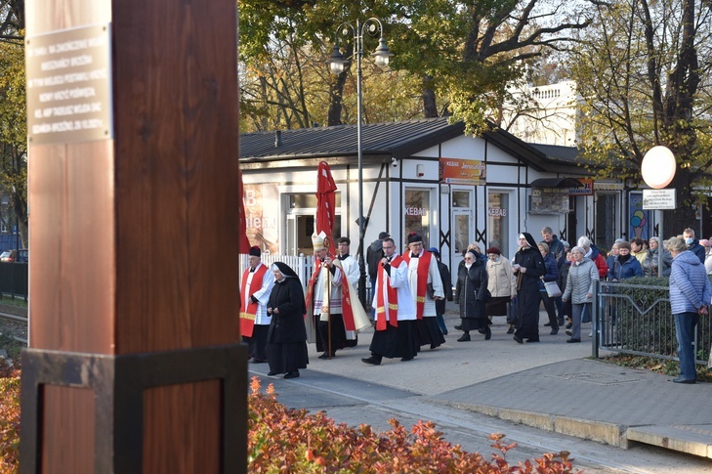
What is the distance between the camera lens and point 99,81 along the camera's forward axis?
258cm

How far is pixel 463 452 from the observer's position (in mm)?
5063

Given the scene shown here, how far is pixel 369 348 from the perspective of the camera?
53.4 feet

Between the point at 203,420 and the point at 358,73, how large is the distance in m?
18.5

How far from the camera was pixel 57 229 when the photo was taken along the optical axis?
2.68 metres

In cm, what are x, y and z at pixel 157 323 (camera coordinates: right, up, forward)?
(-51, -22, 262)

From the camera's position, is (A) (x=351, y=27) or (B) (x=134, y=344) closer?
(B) (x=134, y=344)

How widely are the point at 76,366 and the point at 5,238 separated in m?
81.1

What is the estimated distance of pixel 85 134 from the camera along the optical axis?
2604 millimetres

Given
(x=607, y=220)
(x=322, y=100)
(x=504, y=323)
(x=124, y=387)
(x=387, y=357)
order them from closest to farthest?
(x=124, y=387)
(x=387, y=357)
(x=504, y=323)
(x=607, y=220)
(x=322, y=100)

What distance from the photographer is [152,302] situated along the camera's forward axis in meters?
2.61

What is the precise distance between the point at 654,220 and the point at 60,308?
3576 cm

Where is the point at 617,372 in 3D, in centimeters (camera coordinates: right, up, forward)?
(340, -176, 1330)

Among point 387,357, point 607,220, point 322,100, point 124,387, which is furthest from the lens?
point 322,100

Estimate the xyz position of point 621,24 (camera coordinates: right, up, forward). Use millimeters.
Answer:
(6014, 4798, 23178)

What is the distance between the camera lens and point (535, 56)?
34659mm

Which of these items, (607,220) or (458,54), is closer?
(458,54)

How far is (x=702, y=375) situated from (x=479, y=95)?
13347 millimetres

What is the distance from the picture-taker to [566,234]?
3224 cm

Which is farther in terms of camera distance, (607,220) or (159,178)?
(607,220)

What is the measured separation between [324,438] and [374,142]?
69.0 ft

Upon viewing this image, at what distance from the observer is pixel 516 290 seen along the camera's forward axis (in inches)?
720

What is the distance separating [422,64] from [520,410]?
539 inches
